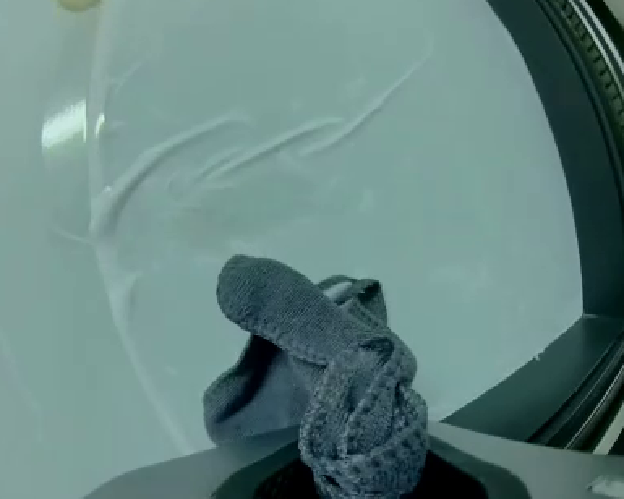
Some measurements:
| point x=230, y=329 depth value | 106 millimetres |
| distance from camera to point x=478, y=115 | 142 millimetres |
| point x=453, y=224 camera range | 132 millimetres |
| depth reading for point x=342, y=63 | 123 millimetres |
